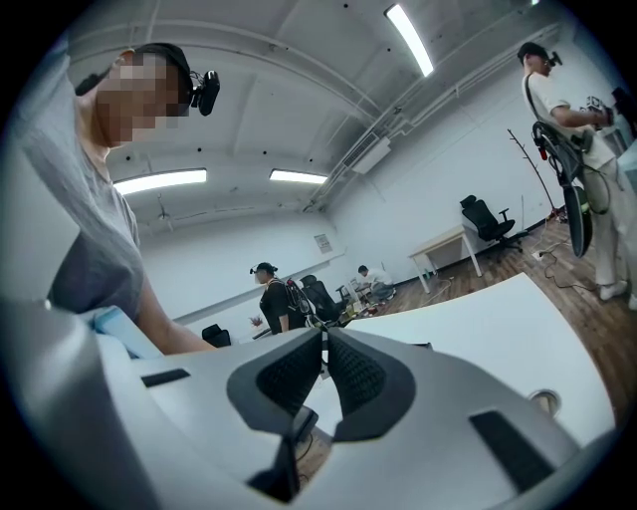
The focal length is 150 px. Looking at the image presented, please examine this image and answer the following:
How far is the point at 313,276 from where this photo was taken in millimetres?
2352

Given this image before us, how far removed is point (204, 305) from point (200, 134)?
2.54m

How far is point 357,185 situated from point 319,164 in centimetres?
108.6

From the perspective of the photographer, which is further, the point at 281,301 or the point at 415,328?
the point at 281,301

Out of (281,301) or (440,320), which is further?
(281,301)

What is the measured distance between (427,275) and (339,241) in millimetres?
2475

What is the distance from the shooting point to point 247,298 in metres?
2.54

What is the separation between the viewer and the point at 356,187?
3531mm

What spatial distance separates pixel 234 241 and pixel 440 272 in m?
4.11

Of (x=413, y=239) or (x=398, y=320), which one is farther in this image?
(x=413, y=239)

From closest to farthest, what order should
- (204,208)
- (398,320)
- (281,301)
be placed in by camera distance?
(398,320) → (281,301) → (204,208)

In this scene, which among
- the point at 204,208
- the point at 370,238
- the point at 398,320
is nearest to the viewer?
the point at 398,320

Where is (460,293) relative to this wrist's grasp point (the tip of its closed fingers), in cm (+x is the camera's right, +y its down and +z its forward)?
(178.9, 46.2, 140.6)

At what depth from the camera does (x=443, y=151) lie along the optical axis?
1.97 m

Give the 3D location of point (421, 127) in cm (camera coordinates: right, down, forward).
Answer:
(190.3, -243.1, 206.7)

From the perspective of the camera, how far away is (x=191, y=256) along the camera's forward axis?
218.8 centimetres

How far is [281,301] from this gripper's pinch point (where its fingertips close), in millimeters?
1417

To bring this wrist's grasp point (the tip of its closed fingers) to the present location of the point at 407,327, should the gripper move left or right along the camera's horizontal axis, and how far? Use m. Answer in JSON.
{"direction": "right", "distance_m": 0.355}

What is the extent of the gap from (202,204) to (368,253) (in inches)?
148.63

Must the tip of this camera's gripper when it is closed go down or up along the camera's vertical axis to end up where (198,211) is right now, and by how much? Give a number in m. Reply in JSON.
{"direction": "up", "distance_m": 0.787}

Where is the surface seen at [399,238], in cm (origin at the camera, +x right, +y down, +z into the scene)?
(168.5, -32.6, 307.5)

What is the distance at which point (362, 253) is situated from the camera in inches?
152.72

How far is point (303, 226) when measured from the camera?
382.9 centimetres

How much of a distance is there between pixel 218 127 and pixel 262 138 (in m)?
0.66

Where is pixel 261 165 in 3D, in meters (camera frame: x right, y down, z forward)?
(-0.999, -1.434, 2.166)

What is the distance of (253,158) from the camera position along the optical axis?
2095 millimetres

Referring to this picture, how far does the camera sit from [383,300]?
2857mm
